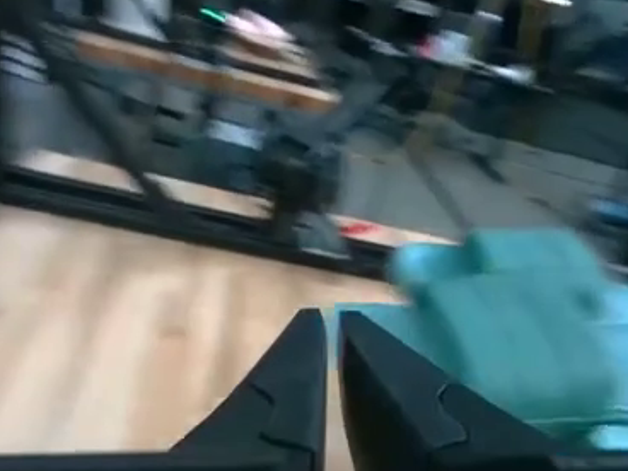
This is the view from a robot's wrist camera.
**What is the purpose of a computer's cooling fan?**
It moves air through the computer to carry heat away from its components.

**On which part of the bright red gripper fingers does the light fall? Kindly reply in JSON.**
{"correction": "The gripper fingers are not bright red; they are black or dark grey."}

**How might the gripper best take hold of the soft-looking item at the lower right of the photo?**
Gently, pinching a raised edge.

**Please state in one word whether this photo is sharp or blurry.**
Blurry

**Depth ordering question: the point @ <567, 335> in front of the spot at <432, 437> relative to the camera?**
No.

